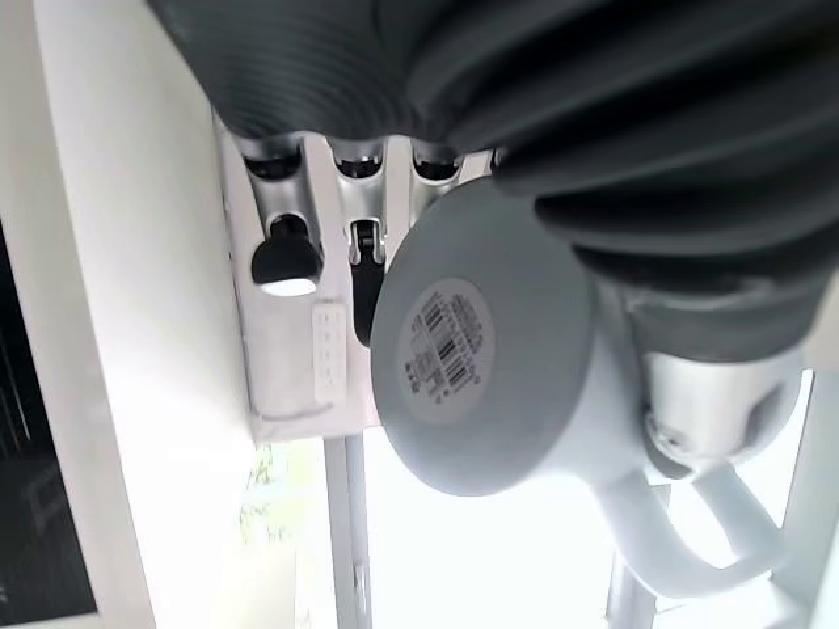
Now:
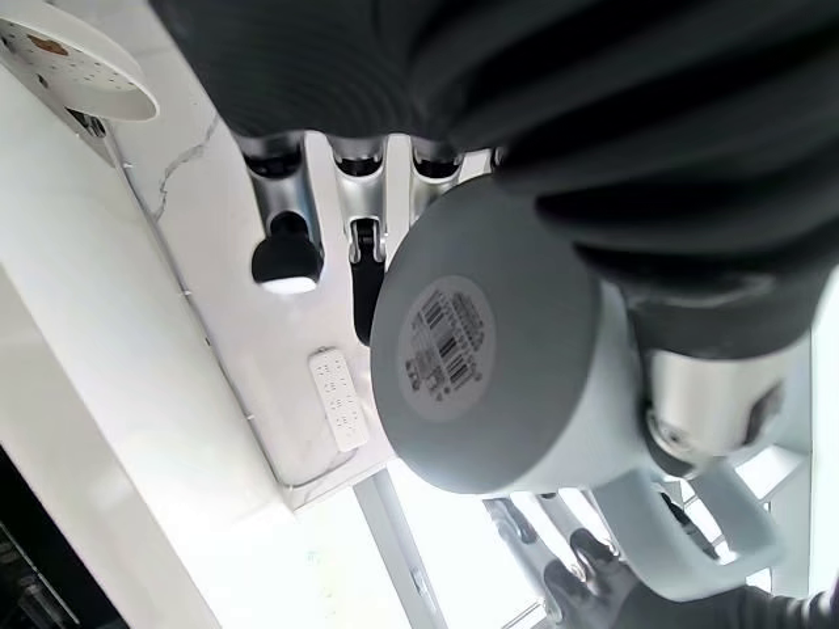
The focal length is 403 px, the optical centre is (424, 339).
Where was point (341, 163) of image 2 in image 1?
on the gripper
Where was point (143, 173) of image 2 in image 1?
hidden
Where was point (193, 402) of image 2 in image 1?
[176, 272]
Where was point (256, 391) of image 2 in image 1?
[257, 317]
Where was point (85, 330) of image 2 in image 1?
[80, 133]
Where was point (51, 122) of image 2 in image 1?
out of view
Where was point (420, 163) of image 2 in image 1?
on the gripper
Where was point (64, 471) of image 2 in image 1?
[20, 228]
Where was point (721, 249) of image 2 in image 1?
on the gripper
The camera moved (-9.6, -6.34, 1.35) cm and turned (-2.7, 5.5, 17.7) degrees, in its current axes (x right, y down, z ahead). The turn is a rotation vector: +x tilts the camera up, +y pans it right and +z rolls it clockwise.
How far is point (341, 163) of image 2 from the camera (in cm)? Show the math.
In image 1: it moves with the camera, so can't triangulate
Depth by eye ≈ 12.1 cm
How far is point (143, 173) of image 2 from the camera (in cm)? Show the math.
In image 1: hidden, so can't triangulate
Depth by eye ≈ 63.3 cm
